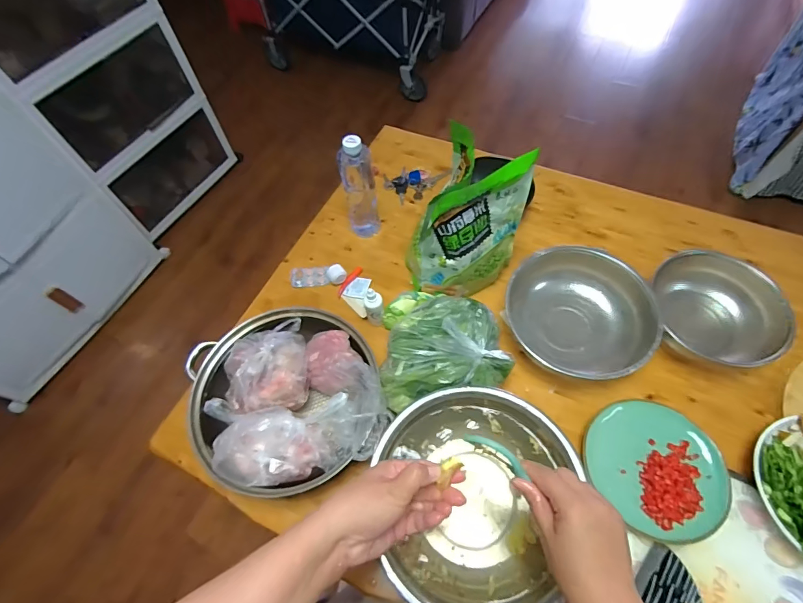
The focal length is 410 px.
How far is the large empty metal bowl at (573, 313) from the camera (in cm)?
71.0
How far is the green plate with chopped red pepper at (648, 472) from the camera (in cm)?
60.4
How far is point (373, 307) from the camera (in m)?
0.726
